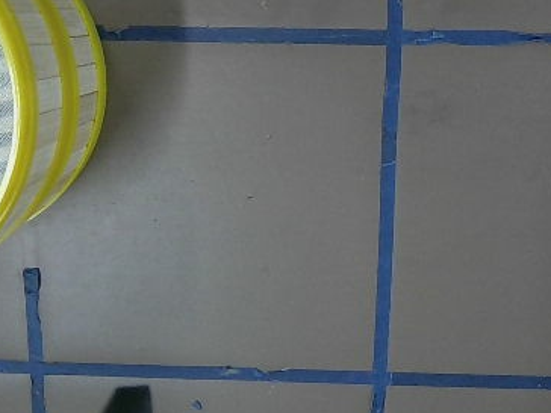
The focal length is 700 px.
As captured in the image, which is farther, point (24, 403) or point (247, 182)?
point (24, 403)

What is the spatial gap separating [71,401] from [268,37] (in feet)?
0.990

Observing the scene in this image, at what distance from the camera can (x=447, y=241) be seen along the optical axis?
1.575ft

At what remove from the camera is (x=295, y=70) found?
0.458 meters

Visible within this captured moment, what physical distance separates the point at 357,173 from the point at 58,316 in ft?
0.779

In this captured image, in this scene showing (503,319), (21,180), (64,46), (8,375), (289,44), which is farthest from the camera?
(8,375)

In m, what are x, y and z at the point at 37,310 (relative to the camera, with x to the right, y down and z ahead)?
(-0.169, 0.073, 0.518)

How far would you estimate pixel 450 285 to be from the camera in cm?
48.9

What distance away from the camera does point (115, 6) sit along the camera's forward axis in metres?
0.457

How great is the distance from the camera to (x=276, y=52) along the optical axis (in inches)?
17.96

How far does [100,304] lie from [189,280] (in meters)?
0.067

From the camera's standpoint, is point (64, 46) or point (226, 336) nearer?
point (64, 46)

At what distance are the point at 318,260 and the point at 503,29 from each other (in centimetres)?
19.9

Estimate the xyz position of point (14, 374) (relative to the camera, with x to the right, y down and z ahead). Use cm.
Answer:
(-18.9, 12.1, 53.3)

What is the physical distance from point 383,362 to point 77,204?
242 millimetres

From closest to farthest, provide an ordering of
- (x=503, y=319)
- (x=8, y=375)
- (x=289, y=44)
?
(x=289, y=44)
(x=503, y=319)
(x=8, y=375)

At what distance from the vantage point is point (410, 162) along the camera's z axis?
46.8cm

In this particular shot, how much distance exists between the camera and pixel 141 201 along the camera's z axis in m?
0.491

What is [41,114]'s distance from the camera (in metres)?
0.372

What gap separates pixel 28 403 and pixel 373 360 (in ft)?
0.834

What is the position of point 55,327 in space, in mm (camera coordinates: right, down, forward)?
(-157, 86, 521)

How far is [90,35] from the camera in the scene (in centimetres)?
45.1

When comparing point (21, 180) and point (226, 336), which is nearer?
point (21, 180)
